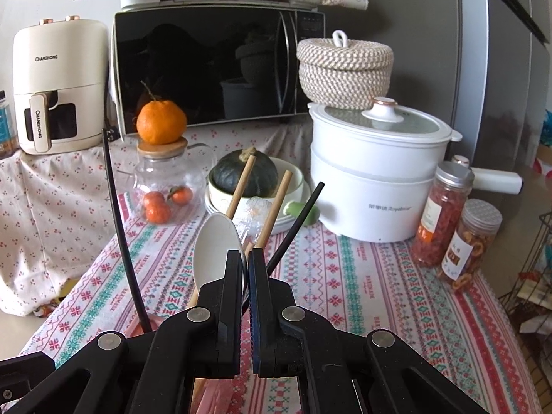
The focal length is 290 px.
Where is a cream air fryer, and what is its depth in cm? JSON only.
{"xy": [60, 60], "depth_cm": 46.0}
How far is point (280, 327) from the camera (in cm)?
7.5
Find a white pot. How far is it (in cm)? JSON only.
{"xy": [390, 142], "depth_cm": 32.1}
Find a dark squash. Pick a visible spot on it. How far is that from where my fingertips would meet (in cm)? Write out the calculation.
Where the fingertips would meet: pixel (247, 258), depth ≈ 12.9 cm
Dark squash: pixel (227, 171), depth ≈ 42.8 cm
Forward = object depth − fingertip depth = 42.8 − 12.9 = 29.9 cm
Right of the fingertips ≈ -2.7 cm
Down from the fingertips ≈ -4.8 cm
Total distance = √(forward² + right² + down²) = √(29.9² + (-2.7)² + (-4.8)²) = 30.4 cm
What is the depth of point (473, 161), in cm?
45.8
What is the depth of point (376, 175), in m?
0.35
